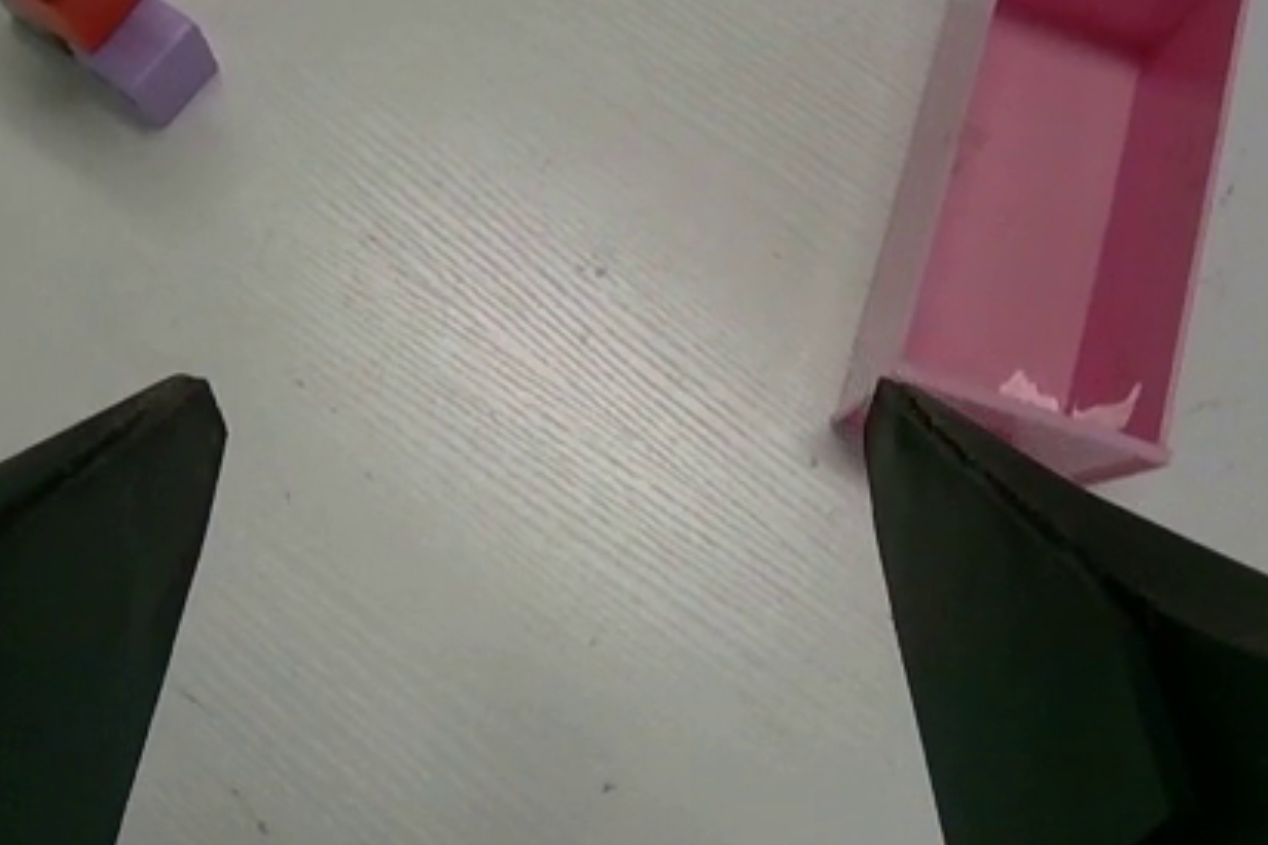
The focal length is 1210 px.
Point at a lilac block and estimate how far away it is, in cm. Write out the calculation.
Location: (155, 60)
Opposite edges: (117, 94), (189, 23)
Apparent size = sqrt((189 - 117)**2 + (94 - 23)**2) = 101 px
True size ~ 3.2 cm
Distance from the camera = focal length * true size / apparent size = 1210 * 3.2 / 101 = 38.3 cm
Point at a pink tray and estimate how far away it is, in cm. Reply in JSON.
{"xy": [1035, 282], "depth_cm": 39.8}
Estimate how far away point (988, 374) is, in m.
0.388
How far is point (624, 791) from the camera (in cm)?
34.8
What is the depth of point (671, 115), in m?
0.412
